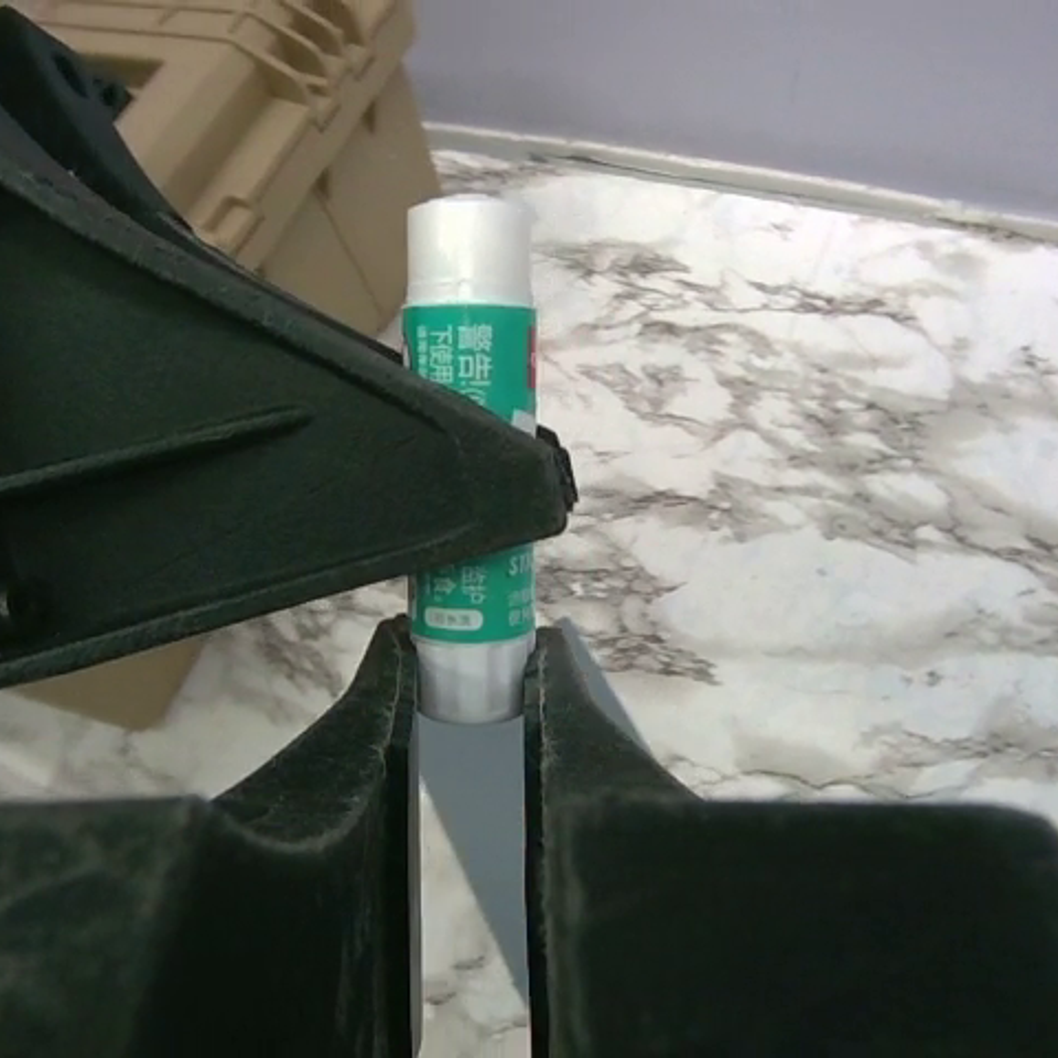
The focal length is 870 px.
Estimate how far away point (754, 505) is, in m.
0.482
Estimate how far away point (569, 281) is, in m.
0.587
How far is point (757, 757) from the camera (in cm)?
42.2
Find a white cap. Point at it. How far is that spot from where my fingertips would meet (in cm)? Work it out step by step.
Where the fingertips would meet: pixel (490, 648), depth: about 14.9 cm
White cap: pixel (470, 241), depth: about 11.7 cm
Ahead = object depth - fingertip depth = 11.7 - 14.9 = -3.2 cm
Right of the fingertips: about -0.2 cm
Down from the fingertips: about -5.9 cm
Straight-line distance = sqrt(ahead^2 + right^2 + down^2) = sqrt((-3.2)^2 + (-0.2)^2 + (-5.9)^2) = 6.7 cm
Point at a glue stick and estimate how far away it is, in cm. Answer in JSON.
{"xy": [466, 320], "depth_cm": 11.8}
